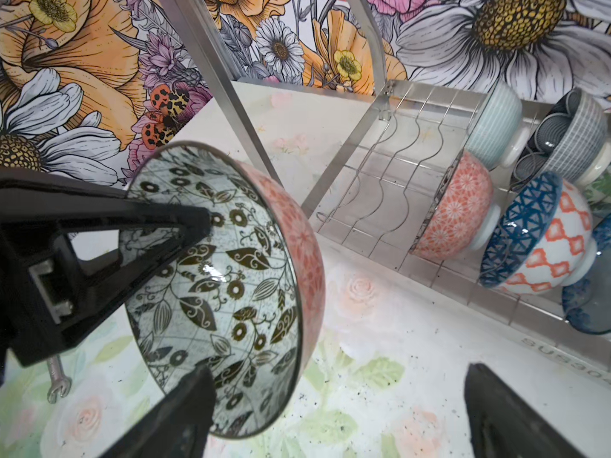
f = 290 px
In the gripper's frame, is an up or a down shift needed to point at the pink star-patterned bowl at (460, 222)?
down

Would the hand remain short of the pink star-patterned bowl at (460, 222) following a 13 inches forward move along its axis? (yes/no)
no

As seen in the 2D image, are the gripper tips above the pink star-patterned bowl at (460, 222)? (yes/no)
no

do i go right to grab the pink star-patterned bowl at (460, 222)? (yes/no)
yes

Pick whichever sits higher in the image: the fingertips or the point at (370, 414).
the fingertips

